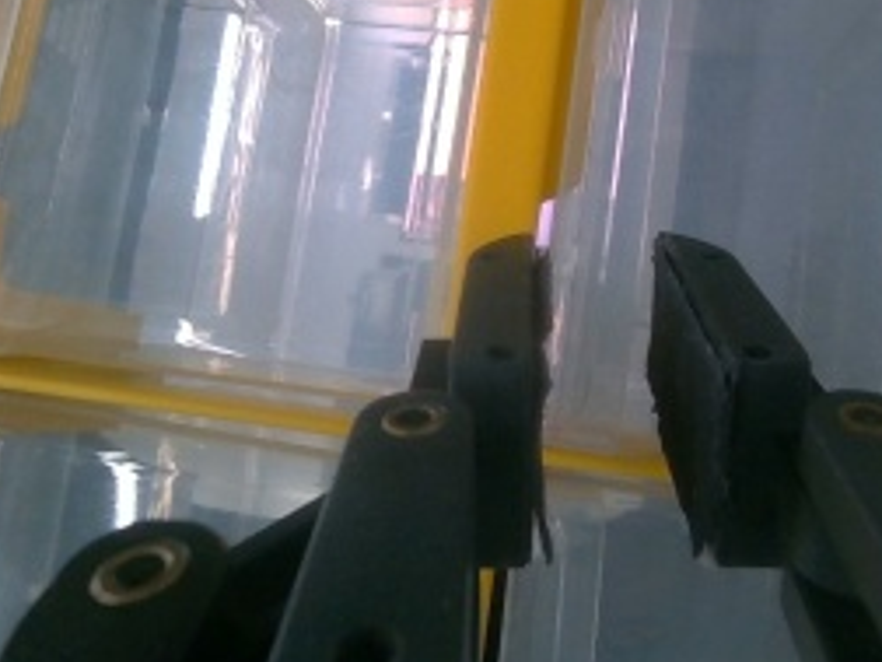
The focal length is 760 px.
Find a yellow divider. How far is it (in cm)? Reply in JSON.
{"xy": [516, 96], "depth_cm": 9.6}
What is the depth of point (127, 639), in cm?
4.9
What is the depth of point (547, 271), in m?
0.094
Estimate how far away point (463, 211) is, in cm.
9.6
